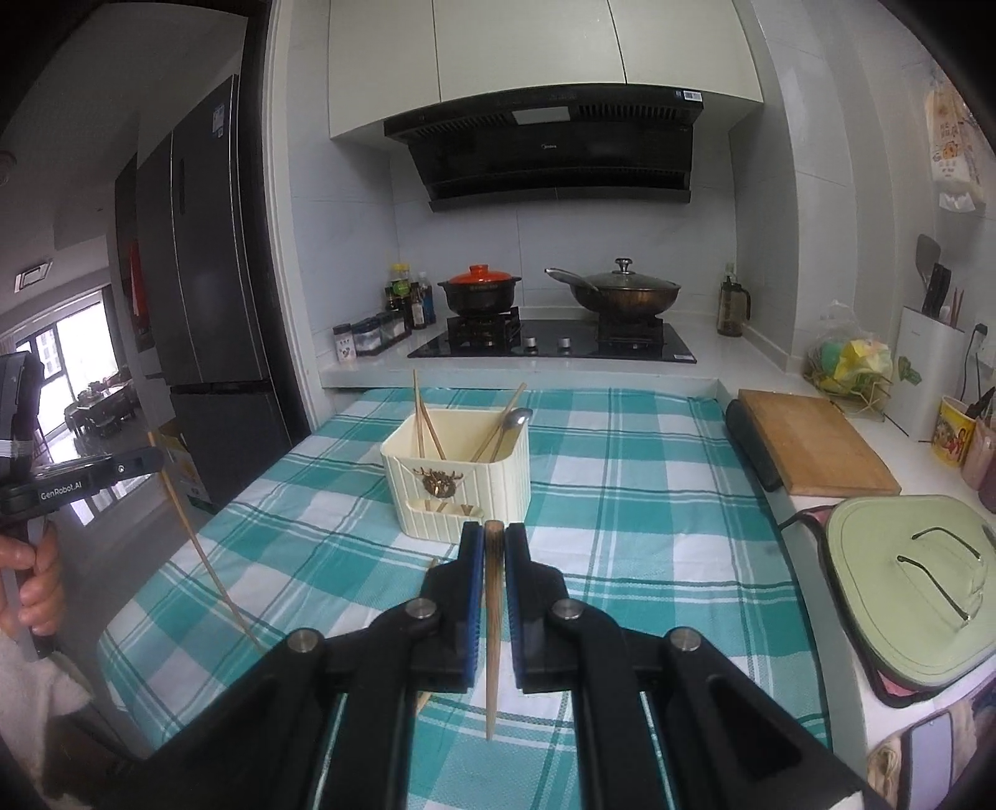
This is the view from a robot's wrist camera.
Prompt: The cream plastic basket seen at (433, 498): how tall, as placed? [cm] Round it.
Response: 12

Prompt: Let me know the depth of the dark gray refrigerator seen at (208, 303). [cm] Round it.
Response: 95

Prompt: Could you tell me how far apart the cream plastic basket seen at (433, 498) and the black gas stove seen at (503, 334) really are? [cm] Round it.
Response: 73

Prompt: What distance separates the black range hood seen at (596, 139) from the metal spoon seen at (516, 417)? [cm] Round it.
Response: 95

